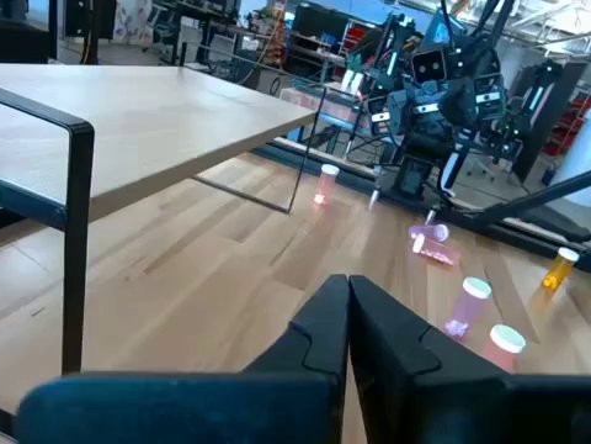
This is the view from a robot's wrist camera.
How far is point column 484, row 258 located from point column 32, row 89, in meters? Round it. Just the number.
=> 0.59
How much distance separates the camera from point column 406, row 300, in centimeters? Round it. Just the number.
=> 44
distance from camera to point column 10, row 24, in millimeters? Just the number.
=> 2873
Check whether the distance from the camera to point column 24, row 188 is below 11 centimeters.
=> No.
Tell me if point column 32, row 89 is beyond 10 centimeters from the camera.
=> Yes.
